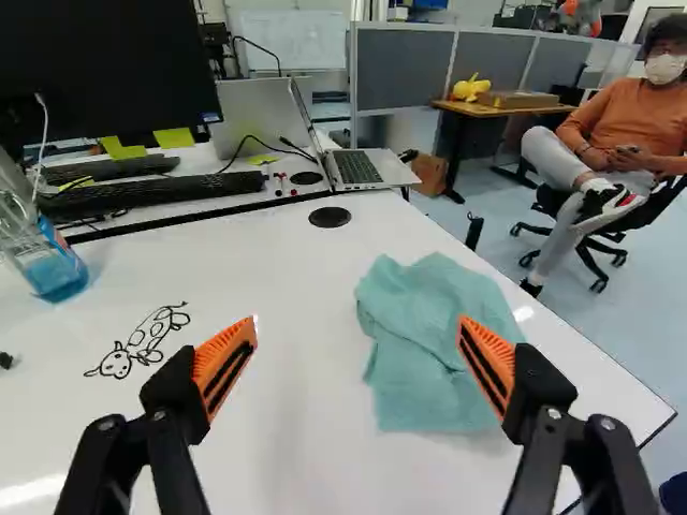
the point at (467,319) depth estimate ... 0.17 metres
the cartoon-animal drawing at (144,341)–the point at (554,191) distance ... 1.78 metres
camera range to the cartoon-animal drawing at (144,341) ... 0.31 metres
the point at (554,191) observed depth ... 1.37 metres
